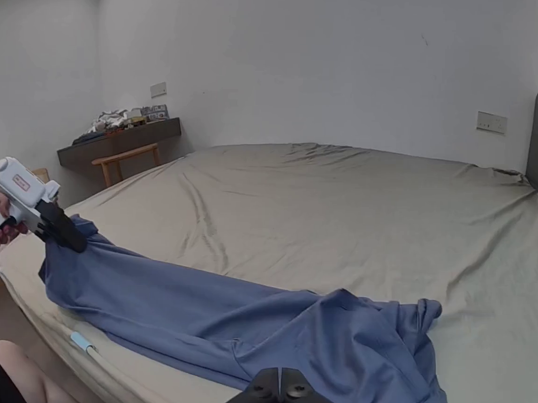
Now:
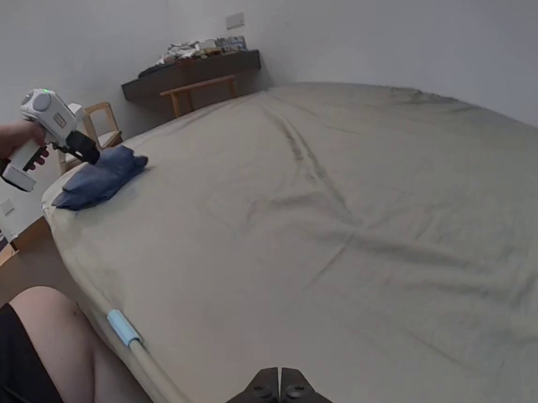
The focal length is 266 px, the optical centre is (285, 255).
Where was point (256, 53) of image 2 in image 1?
[176, 120]
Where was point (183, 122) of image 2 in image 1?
[113, 191]
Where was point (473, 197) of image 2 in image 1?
[326, 231]
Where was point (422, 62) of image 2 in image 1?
[318, 118]
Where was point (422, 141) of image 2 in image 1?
[300, 194]
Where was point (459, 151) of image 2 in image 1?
[330, 196]
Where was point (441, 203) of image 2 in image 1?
[297, 240]
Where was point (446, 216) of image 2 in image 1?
[298, 249]
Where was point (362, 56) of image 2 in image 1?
[267, 119]
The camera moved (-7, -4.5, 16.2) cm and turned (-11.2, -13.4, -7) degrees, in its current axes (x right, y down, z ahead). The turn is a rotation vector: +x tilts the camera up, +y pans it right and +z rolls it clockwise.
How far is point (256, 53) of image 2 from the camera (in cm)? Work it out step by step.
Match in image 1: (176, 120)
Lens distortion: too large to triangulate
Estimated depth ≈ 142.6 cm
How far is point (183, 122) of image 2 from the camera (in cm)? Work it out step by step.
Match in image 1: (113, 191)
Lens distortion: too large to triangulate
Estimated depth ≈ 89.7 cm
